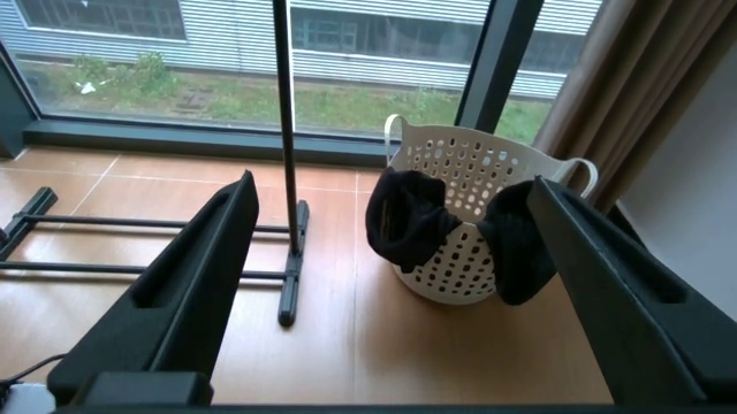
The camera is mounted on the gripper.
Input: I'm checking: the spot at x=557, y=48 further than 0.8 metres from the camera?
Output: Yes
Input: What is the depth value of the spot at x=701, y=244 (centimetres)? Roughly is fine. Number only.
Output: 97
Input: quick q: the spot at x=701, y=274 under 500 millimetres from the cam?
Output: No
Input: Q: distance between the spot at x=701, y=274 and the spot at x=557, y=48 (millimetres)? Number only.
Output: 741
